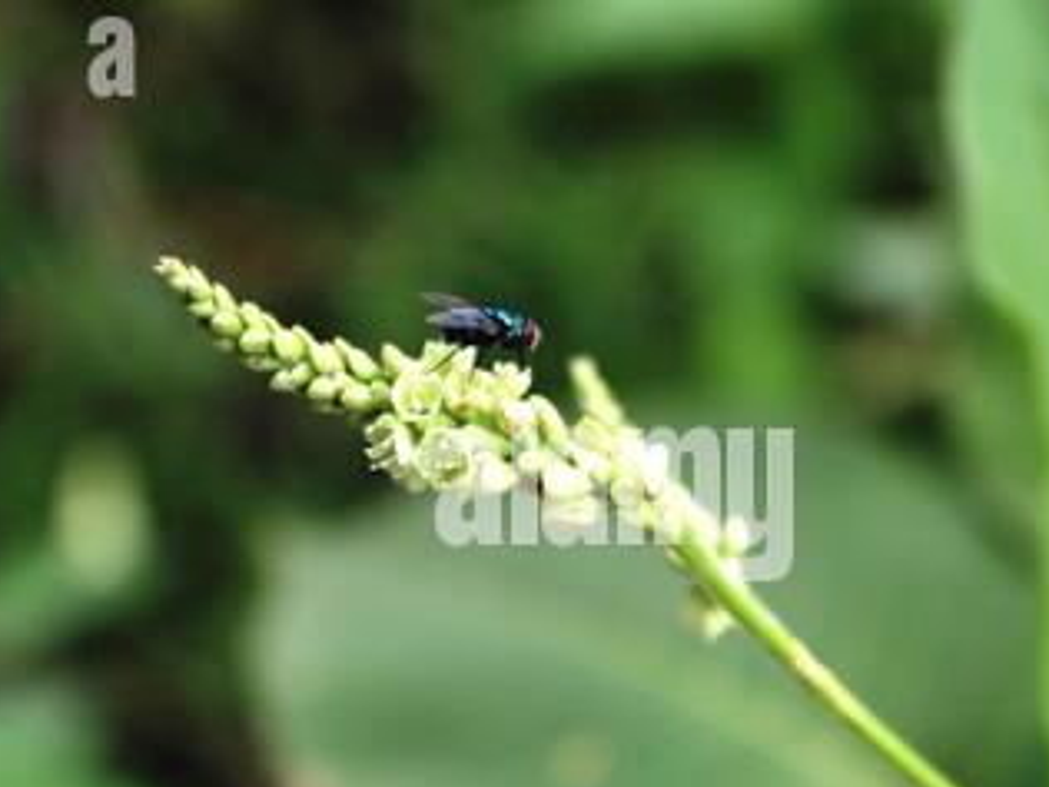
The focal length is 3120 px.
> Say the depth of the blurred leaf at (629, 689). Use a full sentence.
The blurred leaf at (629, 689) sits 0.271m from the camera.
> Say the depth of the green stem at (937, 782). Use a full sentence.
The green stem at (937, 782) sits 0.174m from the camera.
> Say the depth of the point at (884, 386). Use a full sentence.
The point at (884, 386) sits 0.357m from the camera.
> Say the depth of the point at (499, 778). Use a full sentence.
The point at (499, 778) sits 0.268m from the camera.
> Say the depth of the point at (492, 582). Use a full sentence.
The point at (492, 582) sits 0.284m from the camera.
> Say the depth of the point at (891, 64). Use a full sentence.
The point at (891, 64) sits 0.370m from the camera.
